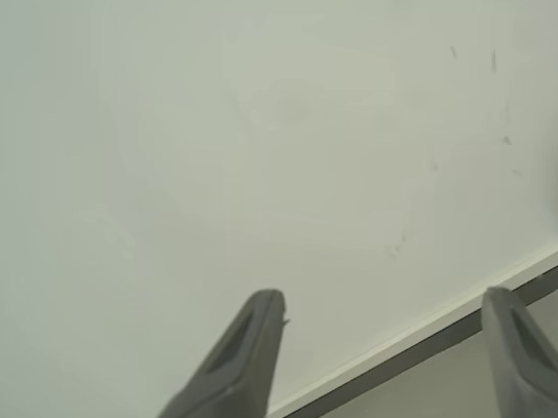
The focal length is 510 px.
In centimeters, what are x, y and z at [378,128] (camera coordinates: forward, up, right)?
(58.6, 9.5, 11.6)

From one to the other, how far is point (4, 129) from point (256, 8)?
328mm

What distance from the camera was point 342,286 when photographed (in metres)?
0.69

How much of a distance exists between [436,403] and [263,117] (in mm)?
454

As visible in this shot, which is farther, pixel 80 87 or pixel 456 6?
pixel 80 87

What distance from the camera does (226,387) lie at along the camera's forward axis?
0.272ft

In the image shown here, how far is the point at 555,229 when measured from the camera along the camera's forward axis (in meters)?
0.60

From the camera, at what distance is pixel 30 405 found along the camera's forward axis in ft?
2.94

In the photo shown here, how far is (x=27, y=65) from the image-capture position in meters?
0.62

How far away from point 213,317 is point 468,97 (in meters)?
0.47

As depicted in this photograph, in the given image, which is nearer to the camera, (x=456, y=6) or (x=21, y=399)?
(x=456, y=6)

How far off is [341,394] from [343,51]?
0.53 metres

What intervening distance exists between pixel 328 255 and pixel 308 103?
20.0cm

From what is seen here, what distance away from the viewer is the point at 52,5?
23.26 inches

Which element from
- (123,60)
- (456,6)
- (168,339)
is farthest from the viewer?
(168,339)

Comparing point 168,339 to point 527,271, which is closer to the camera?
point 527,271

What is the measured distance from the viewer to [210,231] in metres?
0.69

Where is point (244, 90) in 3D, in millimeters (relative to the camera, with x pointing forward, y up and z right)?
(594, 128, -33)

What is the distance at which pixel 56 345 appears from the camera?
2.695 feet

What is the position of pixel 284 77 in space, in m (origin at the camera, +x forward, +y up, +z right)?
(0.580, 0.142, 0.010)

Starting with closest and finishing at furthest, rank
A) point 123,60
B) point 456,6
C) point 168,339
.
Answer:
point 456,6, point 123,60, point 168,339

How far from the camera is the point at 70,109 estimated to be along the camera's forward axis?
25.20 inches

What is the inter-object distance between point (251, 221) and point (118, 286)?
222mm
